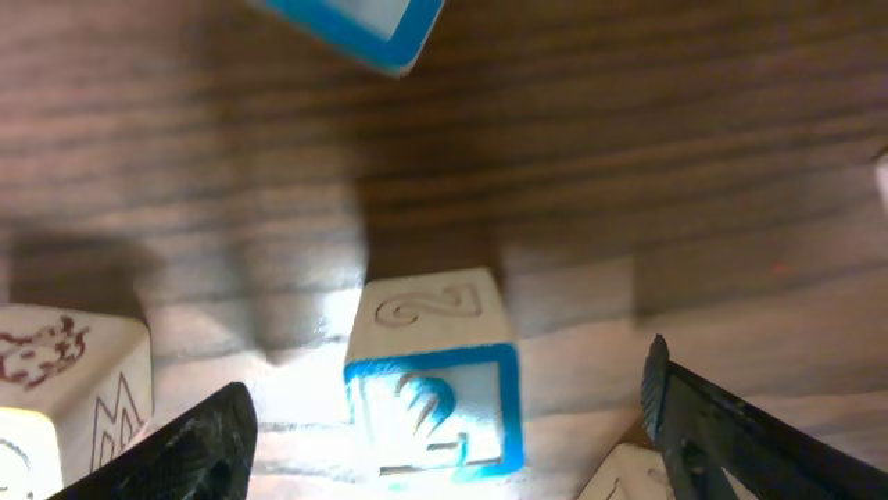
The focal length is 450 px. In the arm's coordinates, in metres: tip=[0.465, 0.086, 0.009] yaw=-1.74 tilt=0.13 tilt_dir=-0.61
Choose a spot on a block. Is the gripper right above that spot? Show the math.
Block: pixel (433, 354)
Spot straight below the gripper: (438, 413)
Gap right in the image: about -0.002 m
Gap up in the image: about 0.022 m
Image right, in the arm's axes = (cos(yaw), sin(yaw)) = (cos(-1.74), sin(-1.74)) = (-0.168, -0.986)
Image up, in the arm's axes = (-sin(yaw), cos(yaw)) = (0.986, -0.168)
Move = gap right * image right + gap up * image up = -0.002 * (-0.168, -0.986) + 0.022 * (0.986, -0.168) = (0.022, -0.002) m
Goal = tip + move = (0.465, 0.086) + (0.022, -0.002) = (0.487, 0.084) m
Length of the move = sqrt(0.022^2 + (-0.002)^2) = 0.022 m
Lined up (within 0.02 m)? 0.022 >= 0.02, so no
